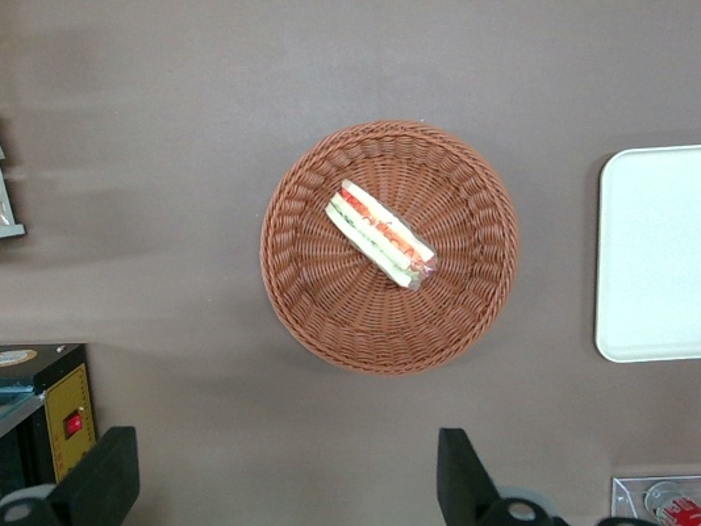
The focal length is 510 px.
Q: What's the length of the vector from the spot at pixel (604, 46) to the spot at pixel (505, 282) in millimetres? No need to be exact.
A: 298 millimetres
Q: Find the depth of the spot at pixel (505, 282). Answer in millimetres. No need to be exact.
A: 591 millimetres
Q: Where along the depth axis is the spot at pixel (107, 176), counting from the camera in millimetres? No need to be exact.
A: 618 millimetres
